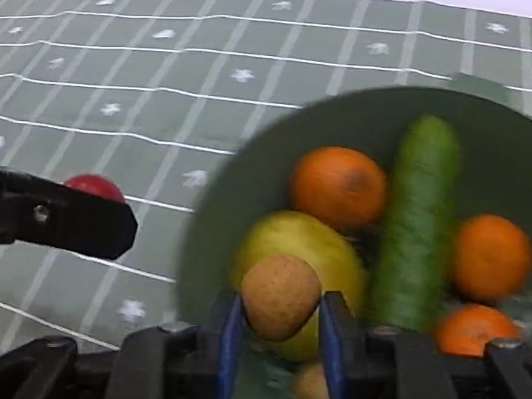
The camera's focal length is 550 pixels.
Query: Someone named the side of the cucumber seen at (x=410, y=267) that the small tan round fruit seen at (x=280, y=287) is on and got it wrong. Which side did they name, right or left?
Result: right
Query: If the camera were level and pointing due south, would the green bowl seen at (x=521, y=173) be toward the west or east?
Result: west
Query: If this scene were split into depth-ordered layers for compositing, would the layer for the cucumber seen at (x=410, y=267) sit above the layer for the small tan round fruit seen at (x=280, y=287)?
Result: no
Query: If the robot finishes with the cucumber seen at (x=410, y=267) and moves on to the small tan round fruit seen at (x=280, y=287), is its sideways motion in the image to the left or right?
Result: left
